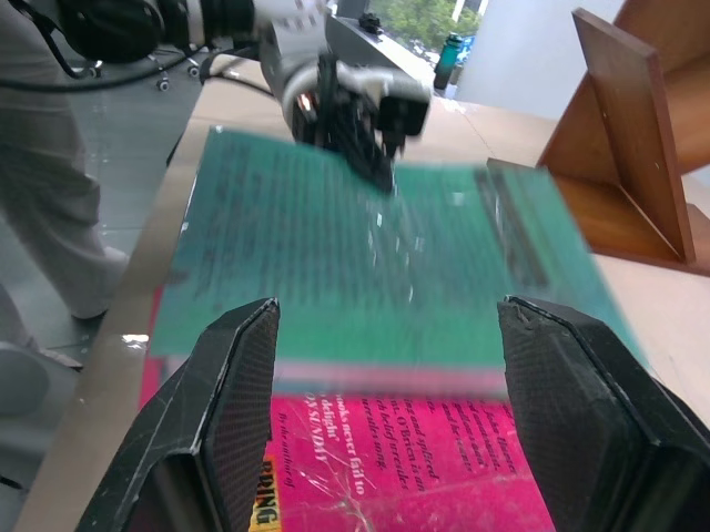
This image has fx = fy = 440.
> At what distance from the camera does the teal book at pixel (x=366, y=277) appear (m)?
It's about 0.22 meters away.
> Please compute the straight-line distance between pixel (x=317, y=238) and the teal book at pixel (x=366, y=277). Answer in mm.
Around 35 millimeters.
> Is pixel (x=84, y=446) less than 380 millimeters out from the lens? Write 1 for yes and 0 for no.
1
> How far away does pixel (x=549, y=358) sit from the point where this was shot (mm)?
Around 75 millimeters.
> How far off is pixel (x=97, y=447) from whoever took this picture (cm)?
Approximately 18 centimeters.
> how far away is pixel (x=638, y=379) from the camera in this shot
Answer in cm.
6 centimeters, roughly.
